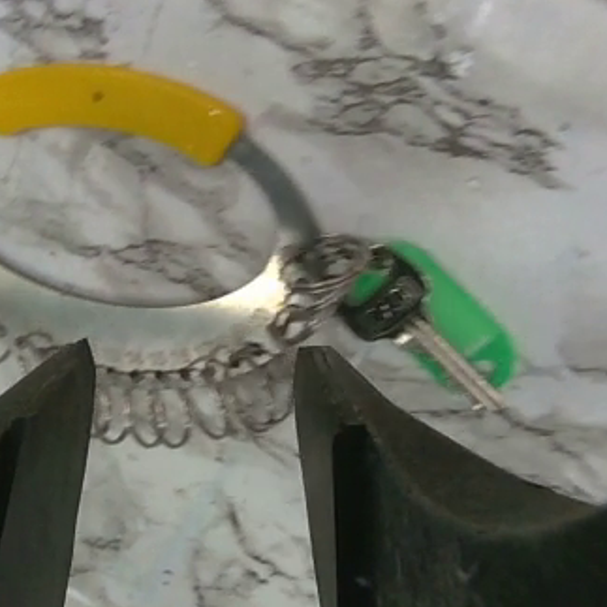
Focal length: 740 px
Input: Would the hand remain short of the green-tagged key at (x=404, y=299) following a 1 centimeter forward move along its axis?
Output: yep
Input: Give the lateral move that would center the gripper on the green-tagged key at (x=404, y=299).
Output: 5.3 centimeters right
